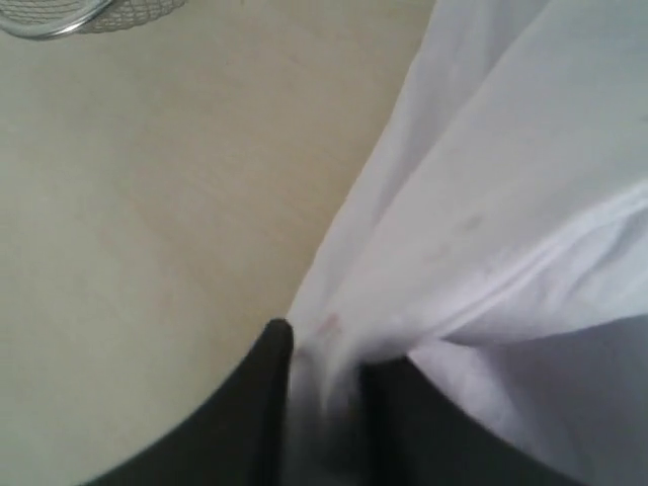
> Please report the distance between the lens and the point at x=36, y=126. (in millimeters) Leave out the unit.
321
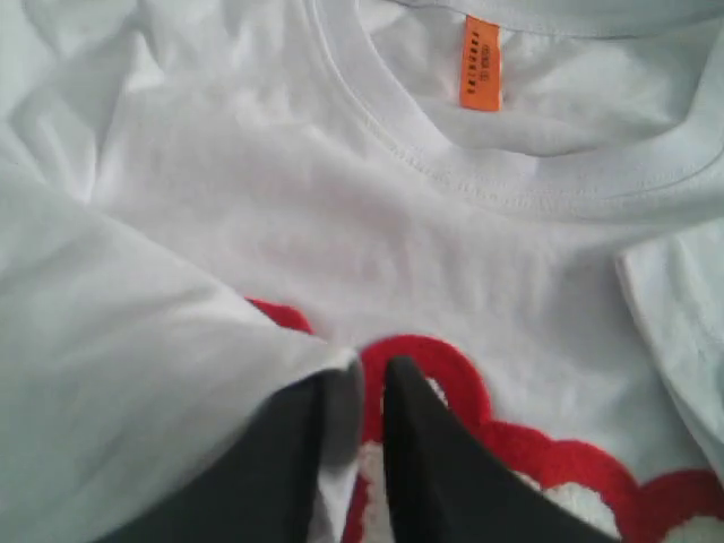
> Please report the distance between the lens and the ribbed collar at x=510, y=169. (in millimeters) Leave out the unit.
189
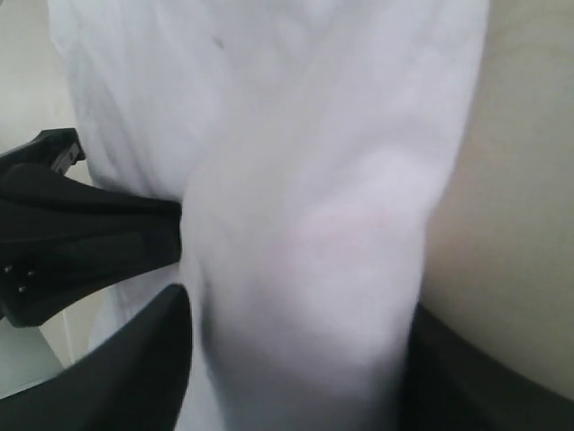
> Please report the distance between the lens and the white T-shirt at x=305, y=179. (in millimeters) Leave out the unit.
97
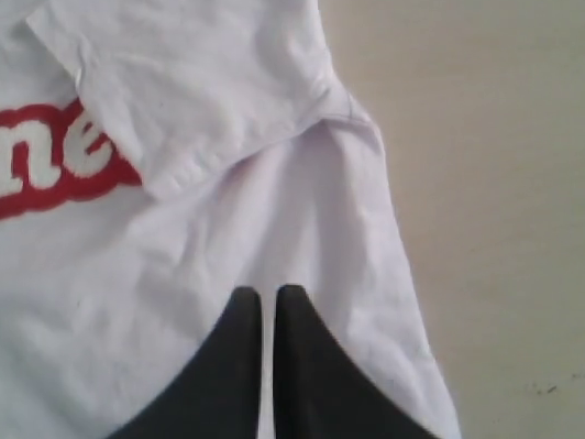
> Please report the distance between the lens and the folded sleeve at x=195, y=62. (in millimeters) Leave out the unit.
263
